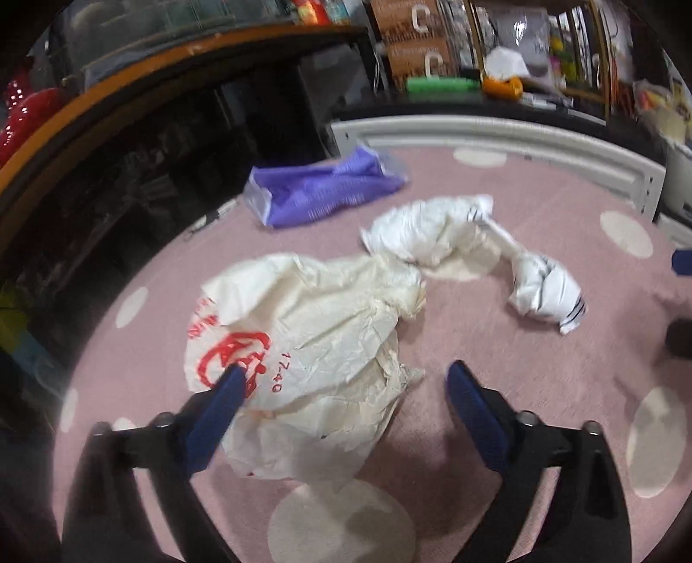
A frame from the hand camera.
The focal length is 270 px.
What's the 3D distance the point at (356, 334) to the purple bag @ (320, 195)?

About 6.3 inches

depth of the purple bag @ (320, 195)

About 9.1 inches

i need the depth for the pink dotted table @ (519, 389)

About 4.1 inches

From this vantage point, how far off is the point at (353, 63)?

About 28.0 inches

